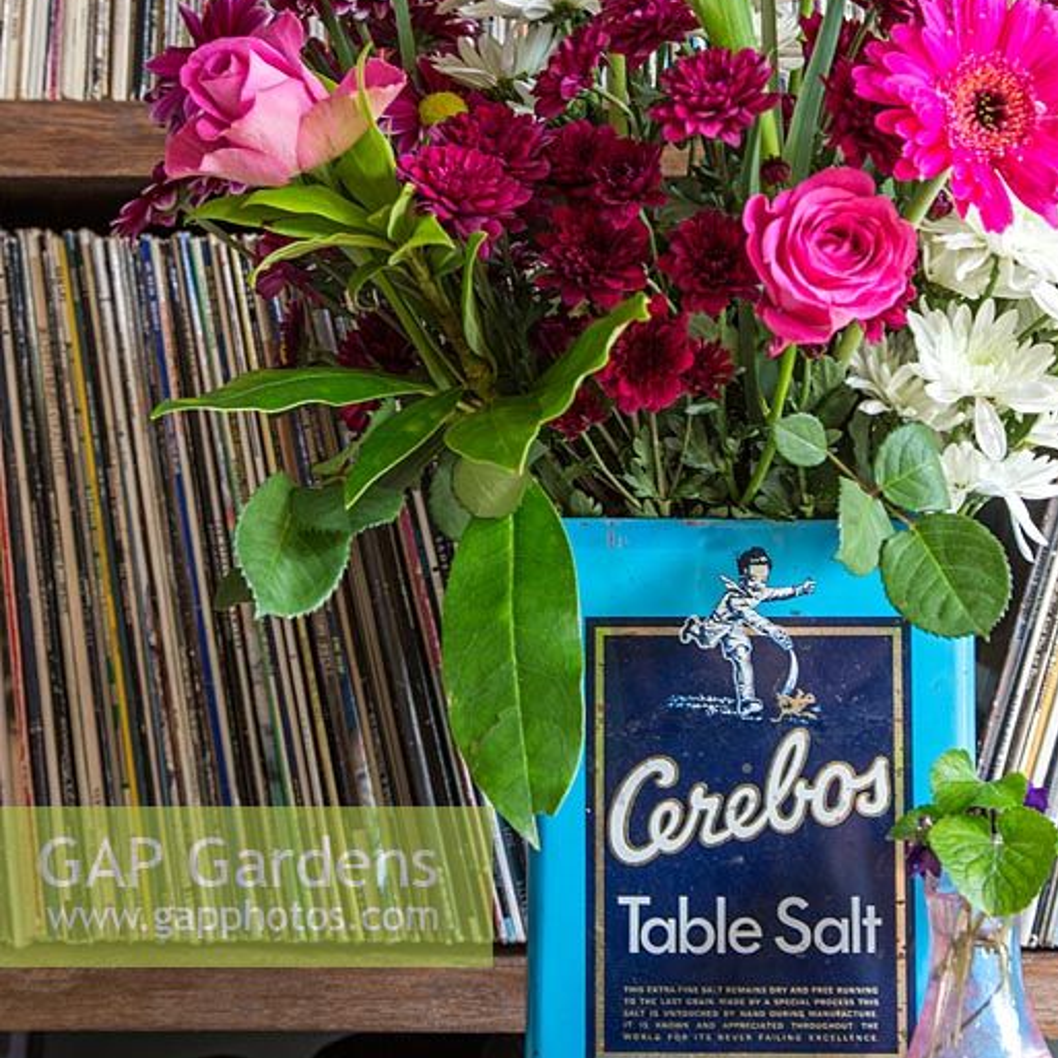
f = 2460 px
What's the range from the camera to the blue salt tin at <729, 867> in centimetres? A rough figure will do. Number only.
90

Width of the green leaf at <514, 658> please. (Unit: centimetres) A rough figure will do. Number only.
5

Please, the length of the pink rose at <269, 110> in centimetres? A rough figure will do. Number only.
8

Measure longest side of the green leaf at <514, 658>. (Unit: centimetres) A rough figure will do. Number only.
12

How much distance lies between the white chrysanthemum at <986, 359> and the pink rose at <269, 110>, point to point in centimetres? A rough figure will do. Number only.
26

